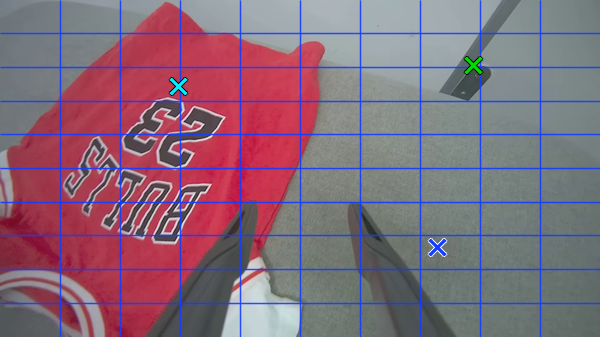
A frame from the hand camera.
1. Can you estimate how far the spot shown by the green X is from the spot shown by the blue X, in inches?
The distance is about 16.8 inches.
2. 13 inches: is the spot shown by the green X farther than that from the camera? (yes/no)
yes
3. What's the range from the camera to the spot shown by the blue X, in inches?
Estimated at 8.9 inches.
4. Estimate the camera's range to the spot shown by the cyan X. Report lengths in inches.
About 12.0 inches.
